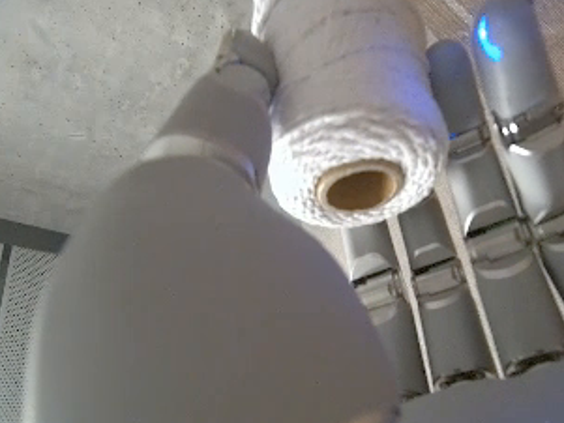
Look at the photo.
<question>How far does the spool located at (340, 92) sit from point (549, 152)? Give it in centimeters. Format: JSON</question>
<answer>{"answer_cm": 5.4}</answer>
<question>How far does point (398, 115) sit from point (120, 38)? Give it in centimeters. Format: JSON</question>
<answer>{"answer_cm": 103.5}</answer>
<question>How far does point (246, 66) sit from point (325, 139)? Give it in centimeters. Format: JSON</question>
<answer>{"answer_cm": 2.7}</answer>
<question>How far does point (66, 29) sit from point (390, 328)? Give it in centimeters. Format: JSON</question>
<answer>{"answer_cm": 105.9}</answer>
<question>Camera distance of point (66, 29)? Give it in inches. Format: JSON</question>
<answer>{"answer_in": 39.2}</answer>
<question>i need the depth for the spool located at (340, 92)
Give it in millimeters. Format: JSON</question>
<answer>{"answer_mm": 106}</answer>
